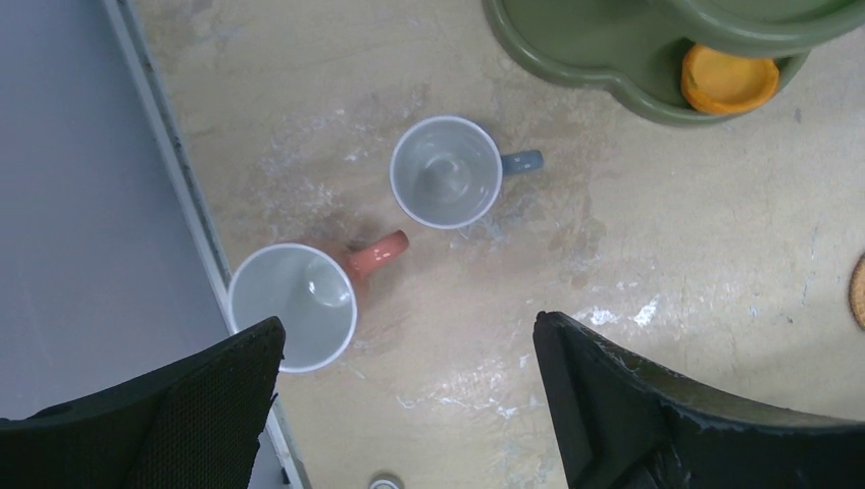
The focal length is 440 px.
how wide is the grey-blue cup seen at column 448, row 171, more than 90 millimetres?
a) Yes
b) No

b

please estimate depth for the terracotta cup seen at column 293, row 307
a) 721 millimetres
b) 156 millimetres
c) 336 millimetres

c

